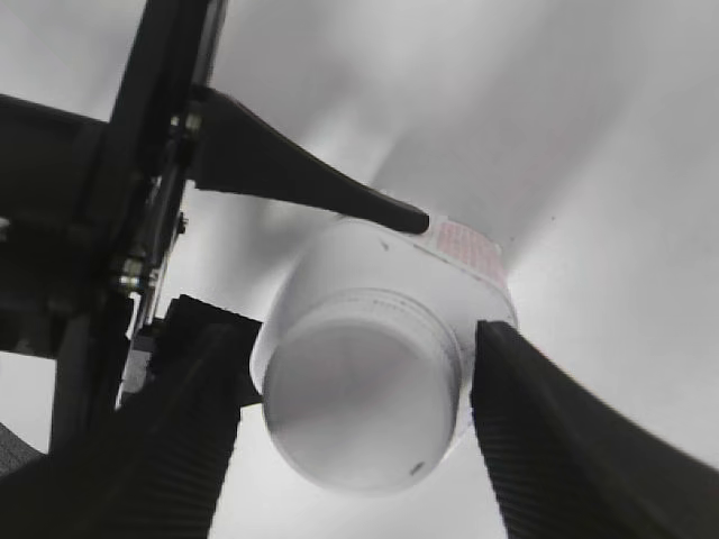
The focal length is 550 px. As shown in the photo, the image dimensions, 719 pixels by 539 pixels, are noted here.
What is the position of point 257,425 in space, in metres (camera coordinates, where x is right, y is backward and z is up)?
(-0.050, -0.263, -0.084)

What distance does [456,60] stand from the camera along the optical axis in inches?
8.18

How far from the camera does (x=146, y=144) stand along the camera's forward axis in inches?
5.51

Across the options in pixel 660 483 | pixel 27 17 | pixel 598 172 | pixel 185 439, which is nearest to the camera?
pixel 660 483

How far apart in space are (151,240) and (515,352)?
92mm

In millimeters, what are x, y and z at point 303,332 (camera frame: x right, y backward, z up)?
(-11, -108, -16)

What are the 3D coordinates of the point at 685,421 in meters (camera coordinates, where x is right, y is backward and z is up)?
(0.125, -0.215, -0.067)

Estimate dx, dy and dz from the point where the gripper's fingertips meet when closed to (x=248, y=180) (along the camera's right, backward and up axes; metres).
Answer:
(-0.028, -0.023, 0.043)

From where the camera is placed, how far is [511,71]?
0.204 metres

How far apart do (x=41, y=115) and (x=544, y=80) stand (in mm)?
162

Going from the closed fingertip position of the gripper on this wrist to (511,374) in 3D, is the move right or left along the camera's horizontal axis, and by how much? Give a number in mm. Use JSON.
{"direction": "right", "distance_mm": 27}

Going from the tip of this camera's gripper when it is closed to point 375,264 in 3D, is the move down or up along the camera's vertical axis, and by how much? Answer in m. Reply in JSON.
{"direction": "up", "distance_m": 0.022}

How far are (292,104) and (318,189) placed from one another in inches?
3.41

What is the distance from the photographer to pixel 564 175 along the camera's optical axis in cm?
20.7

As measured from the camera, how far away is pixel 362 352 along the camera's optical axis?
10.5cm

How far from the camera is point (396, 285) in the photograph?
0.400 feet

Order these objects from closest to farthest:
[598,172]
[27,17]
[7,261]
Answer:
[7,261] < [598,172] < [27,17]

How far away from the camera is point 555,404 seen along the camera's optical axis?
0.085 m

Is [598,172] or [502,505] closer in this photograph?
[502,505]

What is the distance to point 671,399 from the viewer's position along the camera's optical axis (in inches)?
8.45

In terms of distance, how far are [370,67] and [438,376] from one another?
147 millimetres

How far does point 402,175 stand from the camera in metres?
0.221

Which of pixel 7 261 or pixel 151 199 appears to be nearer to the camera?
pixel 7 261

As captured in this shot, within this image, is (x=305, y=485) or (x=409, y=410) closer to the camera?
(x=409, y=410)

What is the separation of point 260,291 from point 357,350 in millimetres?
150

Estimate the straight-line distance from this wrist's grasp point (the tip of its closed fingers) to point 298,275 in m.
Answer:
0.029

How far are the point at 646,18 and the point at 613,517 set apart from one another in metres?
0.184
